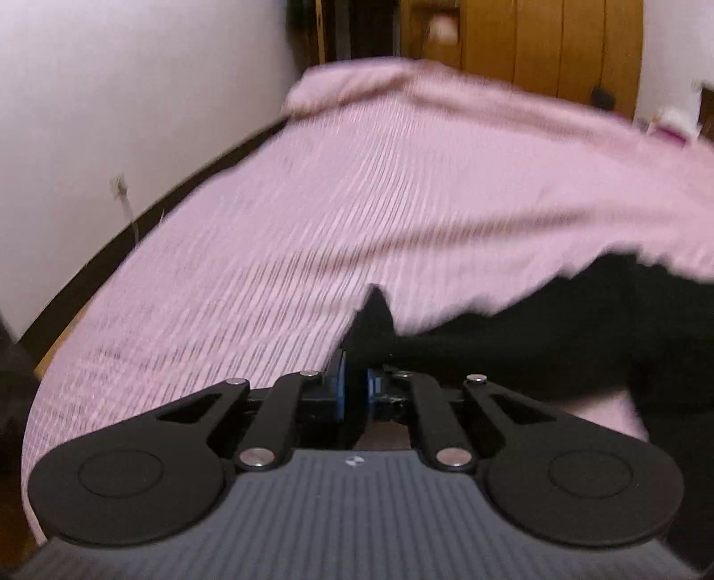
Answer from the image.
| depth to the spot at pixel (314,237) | 37.7 cm. |
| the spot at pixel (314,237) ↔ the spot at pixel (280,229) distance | 5.2 cm. |
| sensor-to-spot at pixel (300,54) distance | 257.7 cm. |
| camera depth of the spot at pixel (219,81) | 168.8 cm. |
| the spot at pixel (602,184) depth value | 52.6 cm. |
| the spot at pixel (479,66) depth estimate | 234.1 cm. |
